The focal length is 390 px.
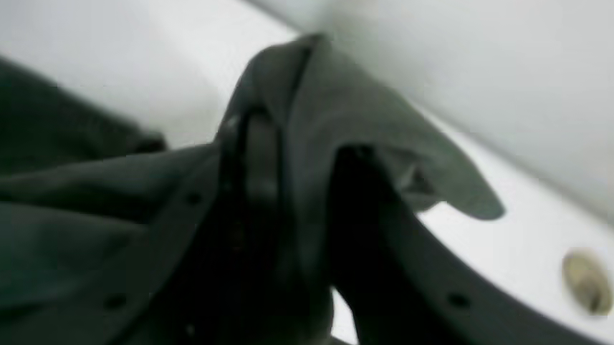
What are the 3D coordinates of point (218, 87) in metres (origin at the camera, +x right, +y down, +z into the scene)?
(-0.089, -0.085, 0.386)

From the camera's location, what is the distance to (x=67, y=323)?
0.174 ft

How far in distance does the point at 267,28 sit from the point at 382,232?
39.9 cm

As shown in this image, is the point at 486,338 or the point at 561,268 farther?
the point at 561,268

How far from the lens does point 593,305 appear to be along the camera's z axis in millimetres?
425

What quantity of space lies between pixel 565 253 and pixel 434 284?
0.462 metres

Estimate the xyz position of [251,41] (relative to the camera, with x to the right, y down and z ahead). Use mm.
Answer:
(-61, -142, 420)

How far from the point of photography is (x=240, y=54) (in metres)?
0.409

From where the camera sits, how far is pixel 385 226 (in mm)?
80

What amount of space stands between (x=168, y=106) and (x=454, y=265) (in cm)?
34.1

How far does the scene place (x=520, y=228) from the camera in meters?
0.434

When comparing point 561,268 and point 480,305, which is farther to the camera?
point 561,268

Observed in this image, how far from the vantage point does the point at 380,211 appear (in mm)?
84

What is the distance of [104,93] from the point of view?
0.346 m

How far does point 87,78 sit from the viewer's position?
34.6 centimetres

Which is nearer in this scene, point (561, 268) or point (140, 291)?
point (140, 291)

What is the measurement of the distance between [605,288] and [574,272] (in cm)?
4.0

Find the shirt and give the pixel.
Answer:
[329, 103]
